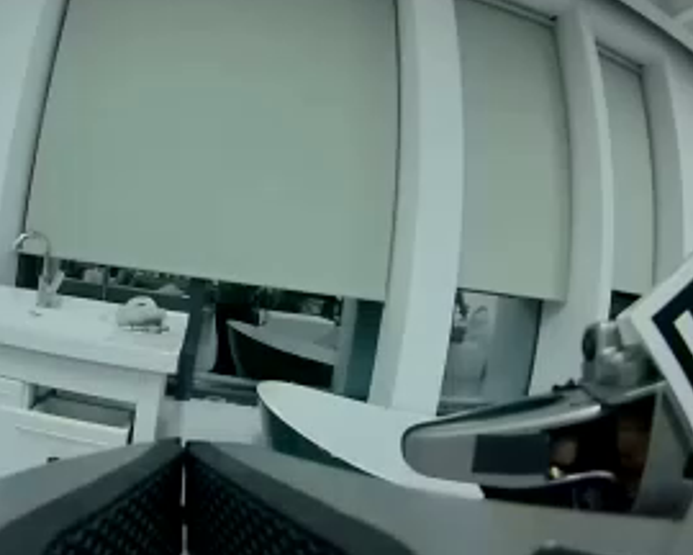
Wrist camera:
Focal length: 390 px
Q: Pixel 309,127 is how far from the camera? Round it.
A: Somewhere near 159 cm.
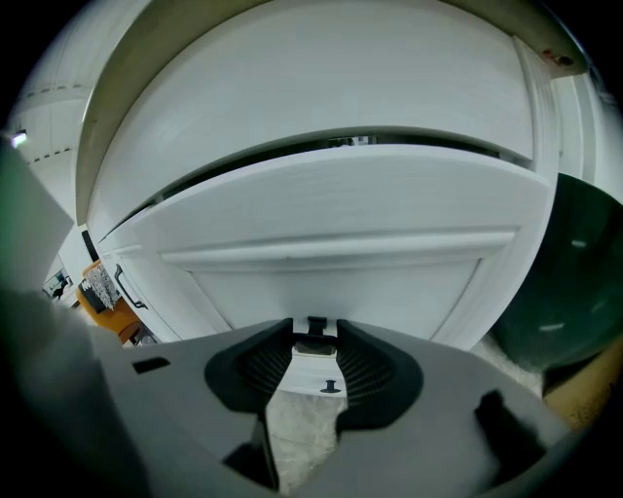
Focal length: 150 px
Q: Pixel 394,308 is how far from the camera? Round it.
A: Somewhere near 10 cm.
